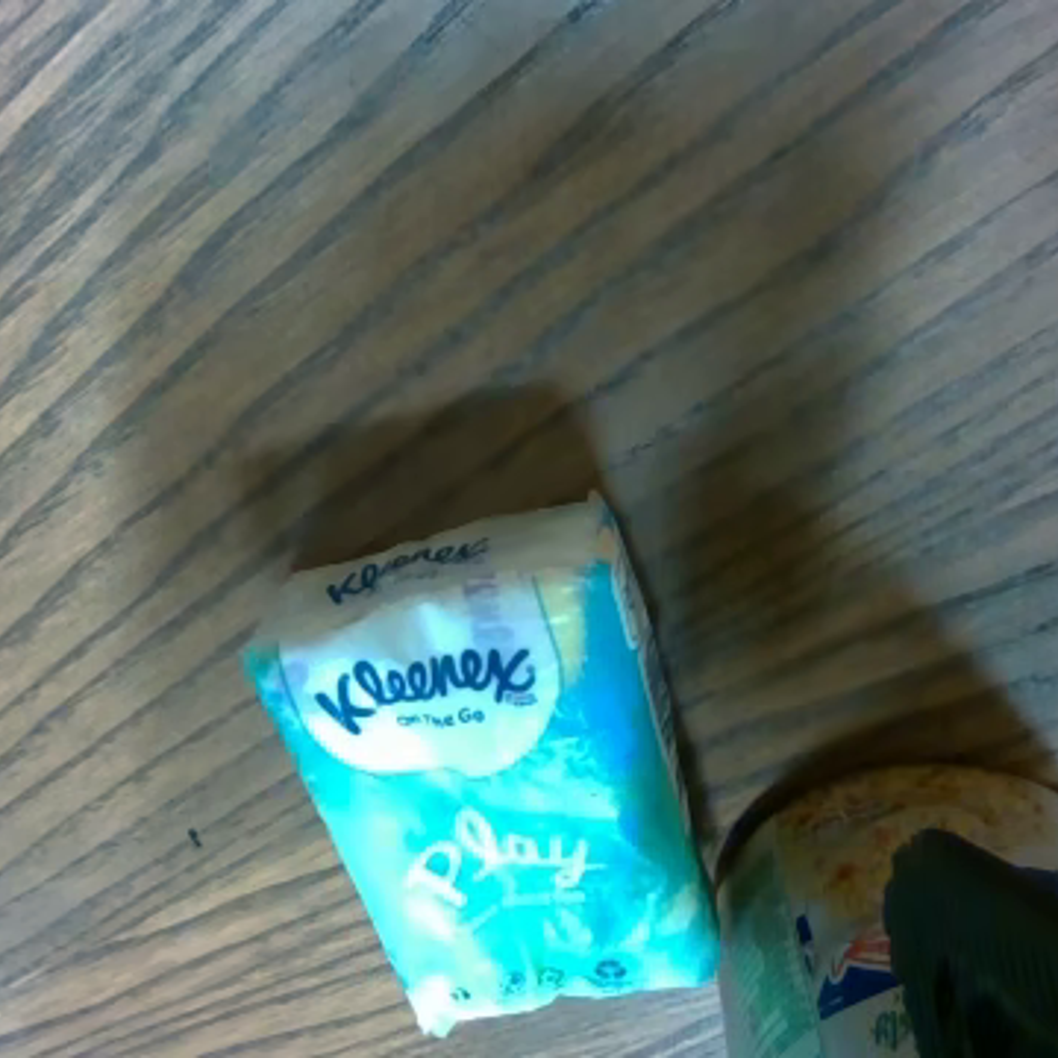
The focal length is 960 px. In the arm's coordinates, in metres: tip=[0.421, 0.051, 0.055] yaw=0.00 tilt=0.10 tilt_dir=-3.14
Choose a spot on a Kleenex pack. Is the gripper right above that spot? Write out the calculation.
Kleenex pack: pixel (474, 768)
Spot straight below the gripper: (462, 685)
Offset right in the picture ≈ 0.002 m
Offset up in the picture ≈ -0.013 m
Picture right, in the arm's axes = (cos(yaw), sin(yaw)) = (cos(0.00), sin(0.00)) = (1.000, 0.000)
Picture up, in the arm's axes = (-sin(yaw), cos(yaw)) = (0.000, 1.000)
Move = offset right × picture right + offset up × picture up = 0.002 × (1.000, 0.000) + (-0.013) × (0.000, 1.000) = (0.002, -0.013) m
Target = tip + move = (0.421, 0.051) + (0.002, -0.013) = (0.423, 0.038) m
Length of the move = √(0.002² + (-0.013)²) = 0.013 m
Lined up (within 0.02 m)? 0.013 < 0.02, so yes
